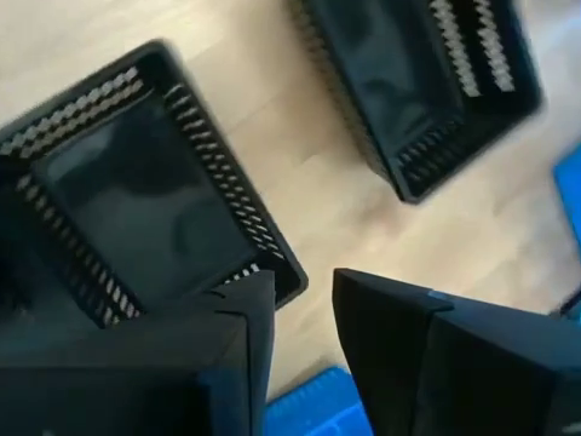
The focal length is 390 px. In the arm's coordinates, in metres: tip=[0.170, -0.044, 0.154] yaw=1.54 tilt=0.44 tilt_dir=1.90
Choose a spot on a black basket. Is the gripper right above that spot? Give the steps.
Black basket: at (113, 235)
Going straight down, the gripper lands at: (178, 206)
Gap right in the image ≈ -0.042 m
Gap up in the image ≈ -0.016 m
Image right, in the arm's axes = (cos(yaw), sin(yaw)) = (cos(1.54), sin(1.54)) = (0.031, 1.000)
Image up, in the arm's axes = (-sin(yaw), cos(yaw)) = (-1.000, 0.031)
Move = gap right · image right + gap up · image up = -0.042 · (0.031, 1.000) + (-0.016) · (-1.000, 0.031) = (0.015, -0.042) m
Target = tip + move = (0.170, -0.044) + (0.015, -0.042) = (0.185, -0.086) m
Length of the move = √(0.015² + (-0.042)²) = 0.045 m
Lined up (within 0.02 m)? 0.045 ≥ 0.02, so no
